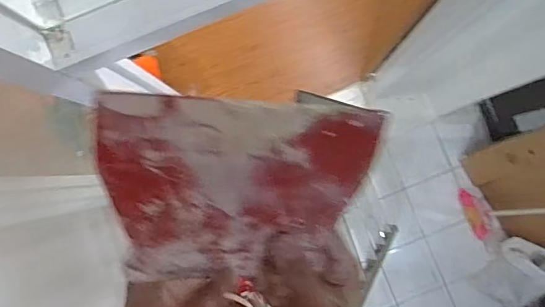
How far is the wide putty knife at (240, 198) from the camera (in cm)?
28.6
